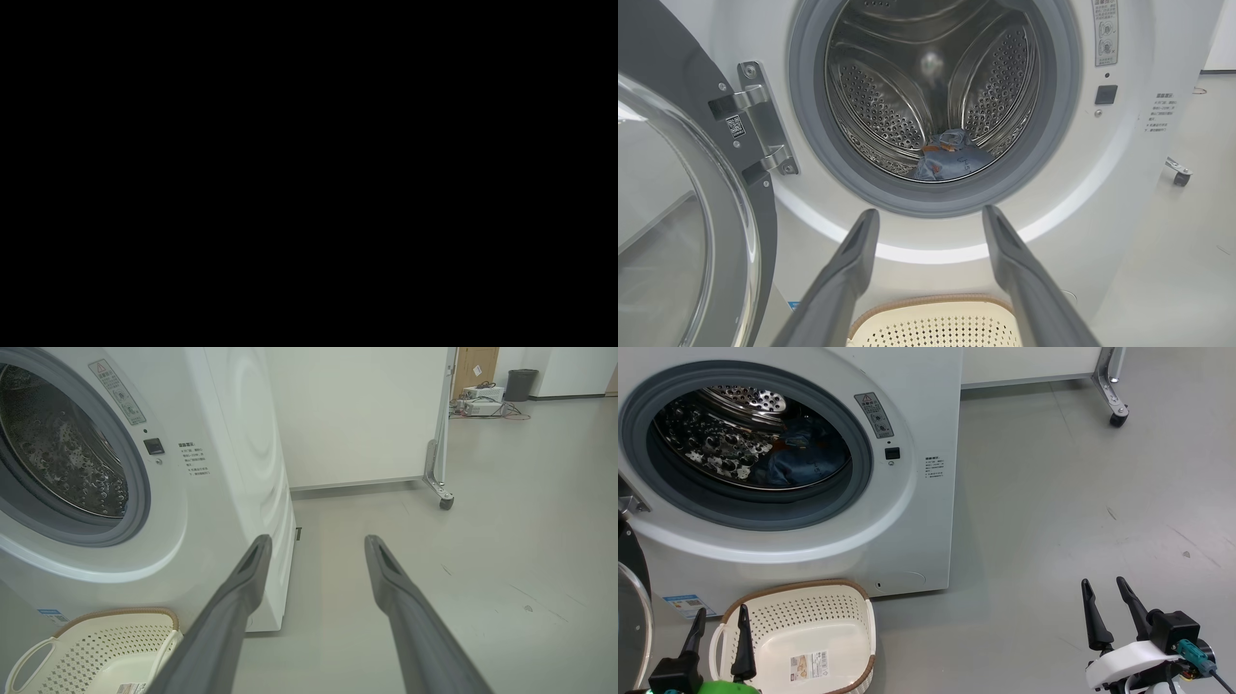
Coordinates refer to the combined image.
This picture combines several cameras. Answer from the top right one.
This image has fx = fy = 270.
Question: Say whether the clothes near (949, 160) is located less than 40 cm from the camera that shot this.
a: No
b: Yes
Answer: a

Question: Tell me the depth offset from the grey rubber seal near (809, 117) to the steel drum near (880, 100).
a: 34.6 cm
b: 20.2 cm
Answer: a

Question: I want to know how far the washing machine door near (643, 204) is from the camera.
a: 31.3 cm
b: 17.8 cm
Answer: b

